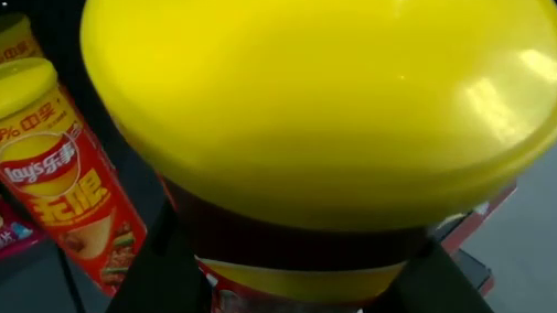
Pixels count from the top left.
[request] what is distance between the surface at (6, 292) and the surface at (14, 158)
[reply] 22.8 cm
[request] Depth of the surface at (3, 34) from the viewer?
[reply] 31.2 cm
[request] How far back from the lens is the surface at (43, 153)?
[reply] 20.7 cm
